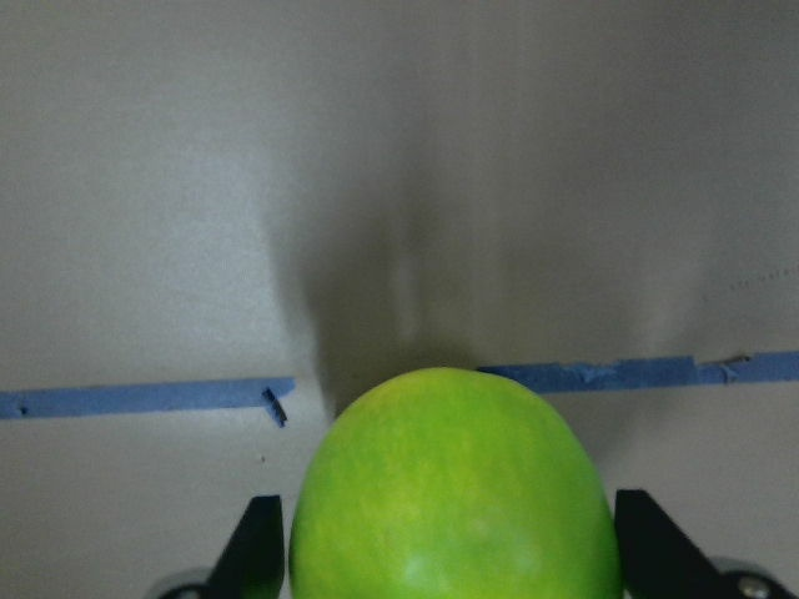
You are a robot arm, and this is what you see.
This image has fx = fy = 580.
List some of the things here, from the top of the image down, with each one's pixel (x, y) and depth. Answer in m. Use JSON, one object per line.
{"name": "blue tape strip", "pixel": [622, 374], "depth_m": 0.159}
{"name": "blue tape strip", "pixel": [256, 392], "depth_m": 0.164}

